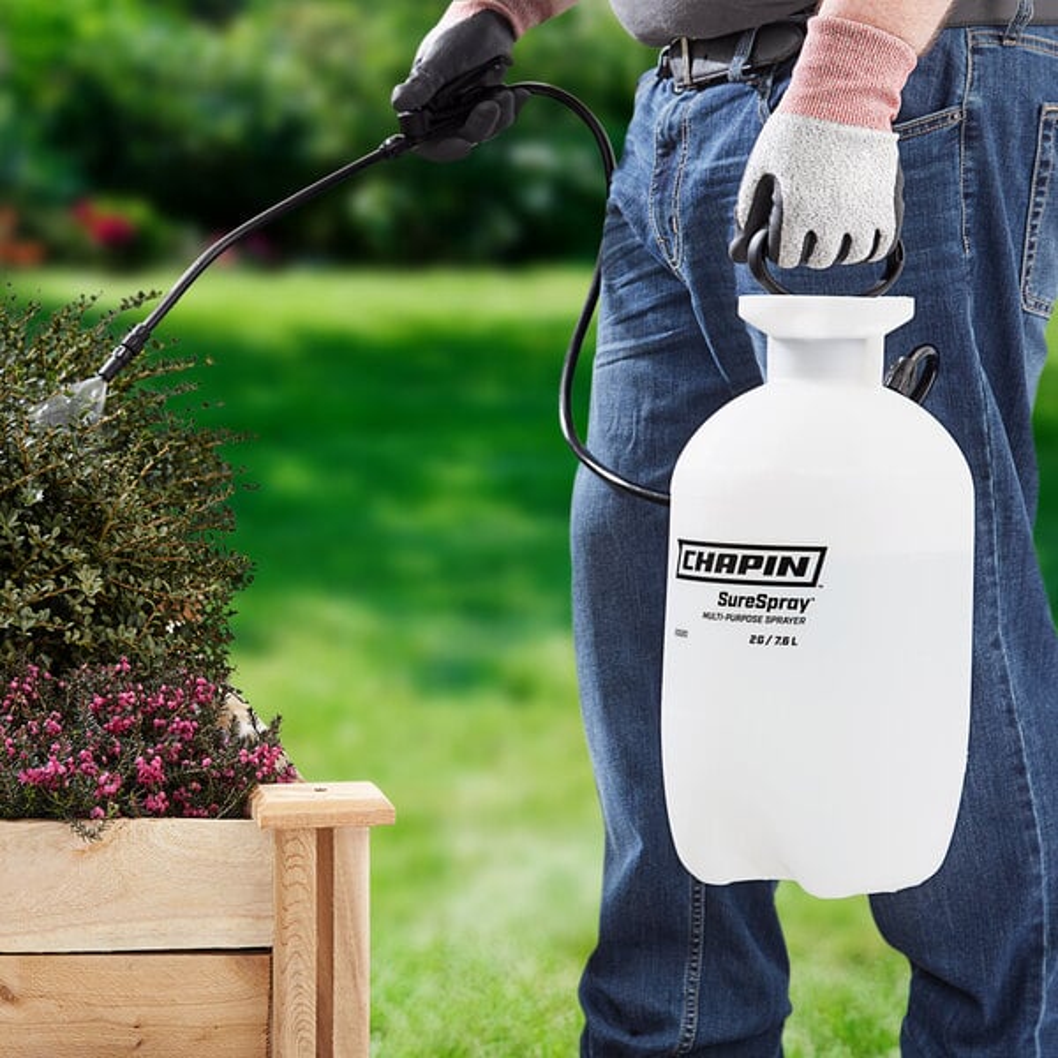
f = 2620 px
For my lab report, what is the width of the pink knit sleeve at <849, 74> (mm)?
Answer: Roughly 79 mm
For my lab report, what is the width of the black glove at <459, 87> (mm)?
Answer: Roughly 90 mm
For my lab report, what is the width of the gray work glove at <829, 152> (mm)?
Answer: Roughly 91 mm
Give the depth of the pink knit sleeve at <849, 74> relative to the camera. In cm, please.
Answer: Roughly 165.3 cm
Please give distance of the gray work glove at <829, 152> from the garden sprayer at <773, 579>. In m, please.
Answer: Roughly 0.271 m
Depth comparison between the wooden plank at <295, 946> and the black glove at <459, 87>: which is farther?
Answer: The black glove
